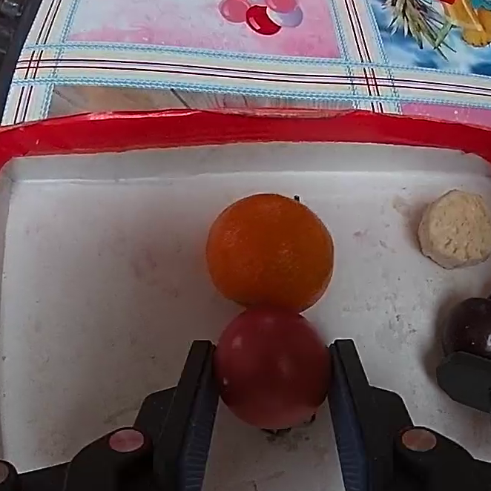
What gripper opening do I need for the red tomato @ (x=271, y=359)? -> It's about 28 mm across.
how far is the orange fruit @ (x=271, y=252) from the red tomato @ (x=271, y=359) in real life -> Best guess: 27 mm.
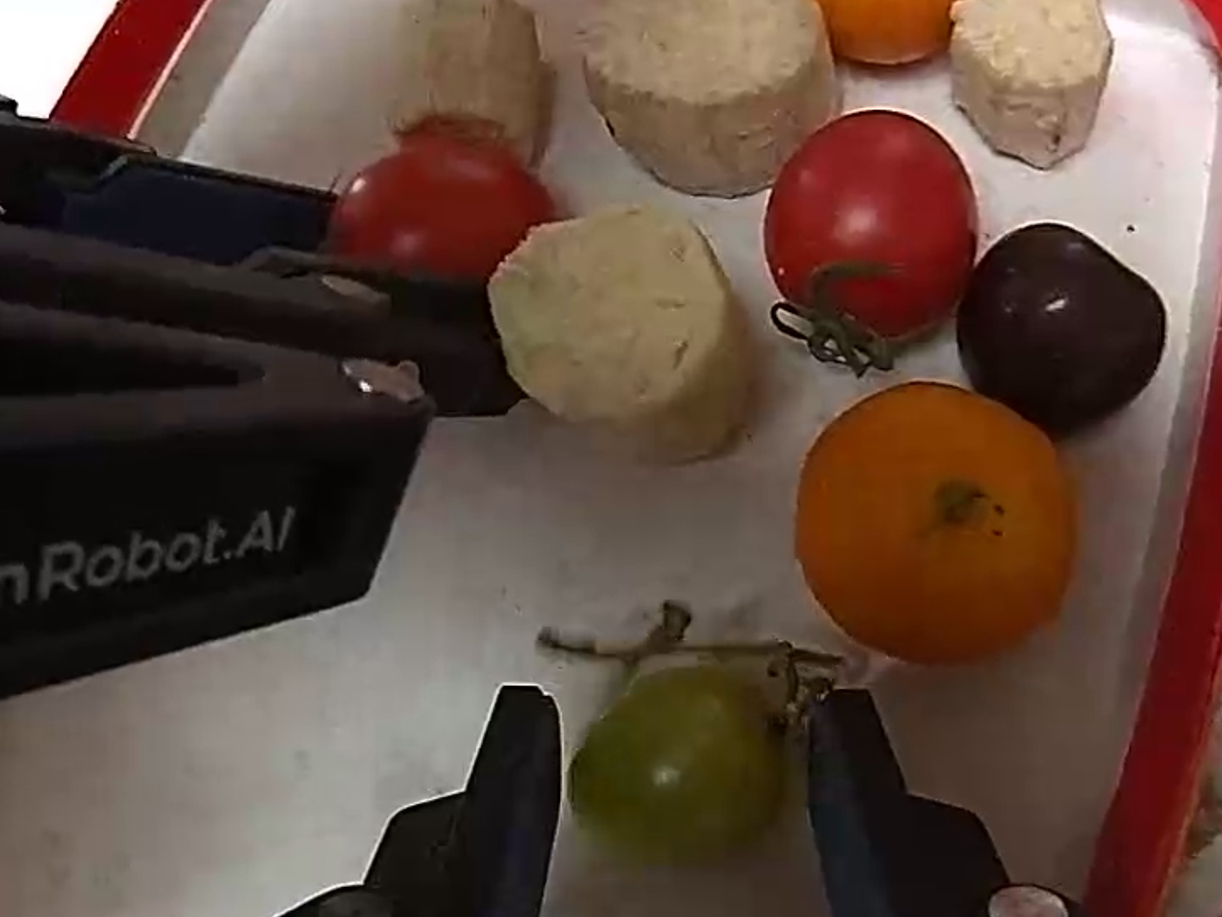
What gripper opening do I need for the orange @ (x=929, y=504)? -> It's about 34 mm across.
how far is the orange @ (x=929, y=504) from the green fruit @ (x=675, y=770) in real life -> Best guess: 41 mm.
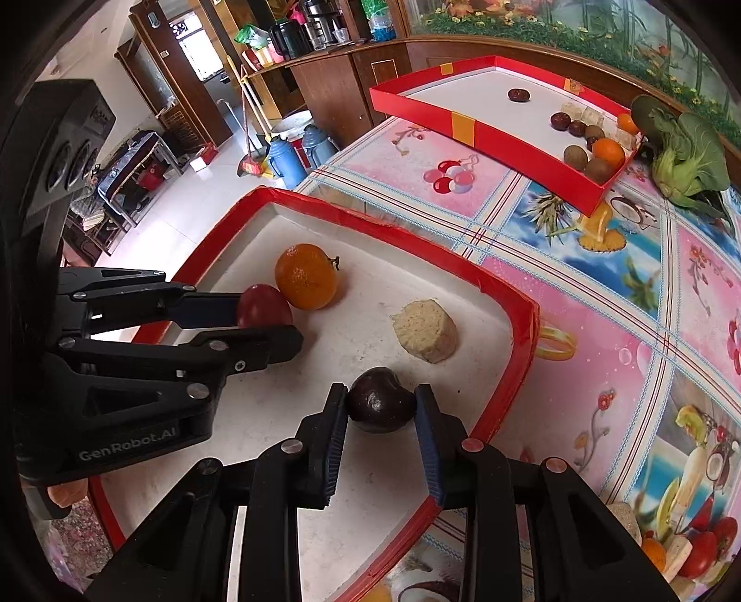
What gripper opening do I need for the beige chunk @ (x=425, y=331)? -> It's about 24 mm across.
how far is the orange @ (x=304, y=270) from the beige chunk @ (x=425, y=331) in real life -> Best guess: 64 mm.
